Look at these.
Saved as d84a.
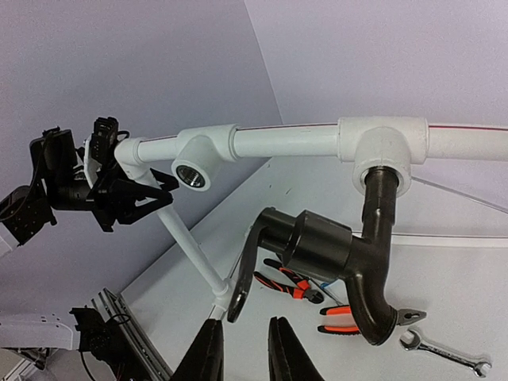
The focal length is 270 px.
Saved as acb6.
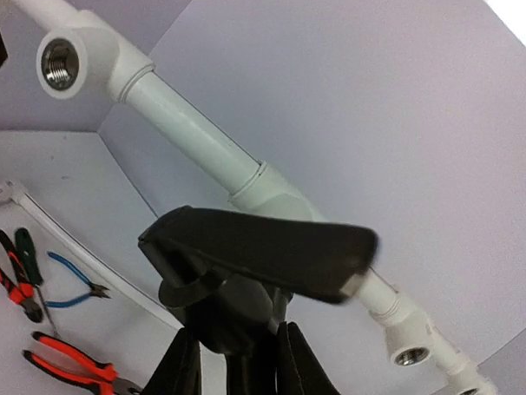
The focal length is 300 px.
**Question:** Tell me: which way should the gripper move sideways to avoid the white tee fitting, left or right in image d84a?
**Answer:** left

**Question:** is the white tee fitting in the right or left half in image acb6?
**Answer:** left

